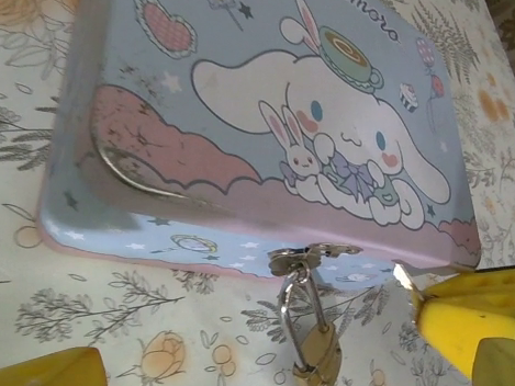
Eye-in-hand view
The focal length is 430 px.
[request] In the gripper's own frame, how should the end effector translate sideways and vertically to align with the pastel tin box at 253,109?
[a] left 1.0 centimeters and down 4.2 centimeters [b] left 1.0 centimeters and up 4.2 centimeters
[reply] b
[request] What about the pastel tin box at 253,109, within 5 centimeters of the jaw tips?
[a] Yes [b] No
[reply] b
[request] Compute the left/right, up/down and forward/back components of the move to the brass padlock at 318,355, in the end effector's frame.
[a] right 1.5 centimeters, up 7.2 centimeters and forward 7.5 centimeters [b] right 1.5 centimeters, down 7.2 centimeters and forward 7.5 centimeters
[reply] b
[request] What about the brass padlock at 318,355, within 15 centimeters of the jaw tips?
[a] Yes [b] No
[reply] a
